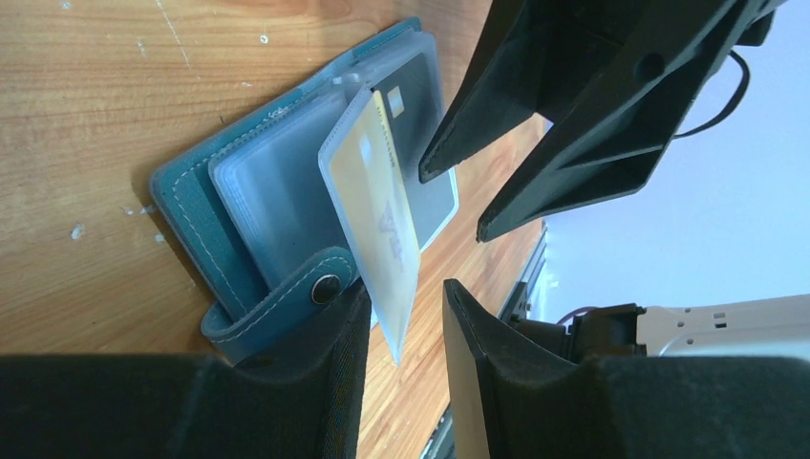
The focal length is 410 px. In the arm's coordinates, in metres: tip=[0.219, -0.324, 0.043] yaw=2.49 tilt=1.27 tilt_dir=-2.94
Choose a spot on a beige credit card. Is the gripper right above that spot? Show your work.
Beige credit card: at (361, 172)
Where the gripper would land: (325, 275)
Offset right in the picture ≈ -0.020 m, ignoring height (the point only appears right of the landing spot because of the viewpoint)
Offset up in the picture ≈ 0.039 m
Picture right, in the arm's axes = (cos(yaw), sin(yaw)) = (cos(2.49), sin(2.49)) = (-0.795, 0.606)
Picture up, in the arm's axes = (-sin(yaw), cos(yaw)) = (-0.606, -0.795)
Move = offset right × picture right + offset up × picture up = -0.020 × (-0.795, 0.606) + 0.039 × (-0.606, -0.795) = (-0.008, -0.043) m
New position = tip + move = (0.219, -0.324) + (-0.008, -0.043) = (0.211, -0.367) m
Length of the move = √((-0.008)² + (-0.043)²) = 0.044 m
Lined up (within 0.02 m)? 0.044 ≥ 0.02, so no
